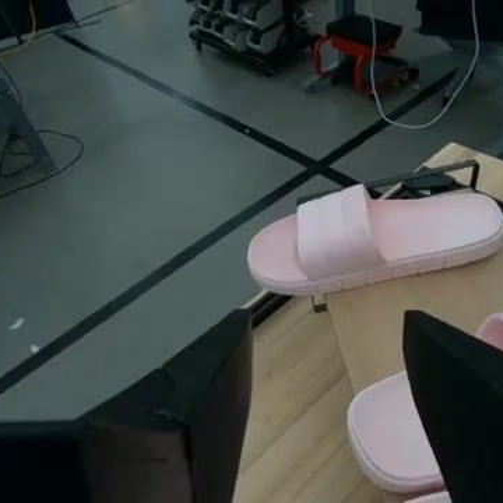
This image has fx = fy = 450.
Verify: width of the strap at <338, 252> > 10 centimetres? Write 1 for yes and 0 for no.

0

